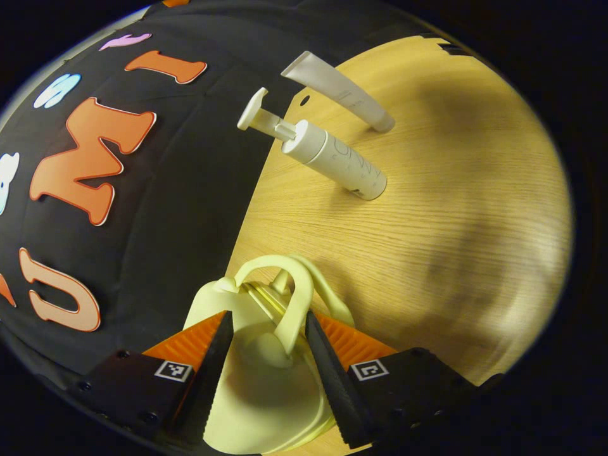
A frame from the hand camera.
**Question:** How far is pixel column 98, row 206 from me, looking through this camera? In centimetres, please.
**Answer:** approx. 35 centimetres

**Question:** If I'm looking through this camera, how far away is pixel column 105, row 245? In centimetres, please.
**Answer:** approx. 37 centimetres

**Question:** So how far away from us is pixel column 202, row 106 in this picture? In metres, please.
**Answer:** approx. 0.53 metres

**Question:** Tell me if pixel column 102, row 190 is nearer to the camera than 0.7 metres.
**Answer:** yep

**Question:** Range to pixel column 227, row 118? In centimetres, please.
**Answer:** approx. 60 centimetres

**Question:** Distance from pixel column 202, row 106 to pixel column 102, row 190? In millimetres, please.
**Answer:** approx. 466 millimetres

